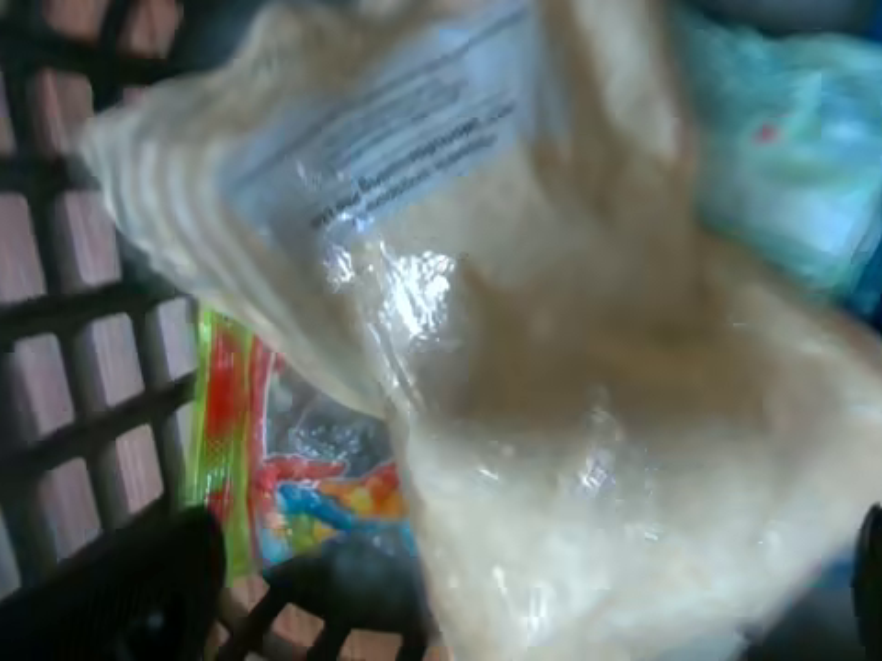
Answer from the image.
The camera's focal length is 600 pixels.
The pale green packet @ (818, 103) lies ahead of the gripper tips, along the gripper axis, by four inches.
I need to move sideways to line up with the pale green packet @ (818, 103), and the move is three inches to the right.
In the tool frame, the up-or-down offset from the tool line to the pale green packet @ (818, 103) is two inches up.
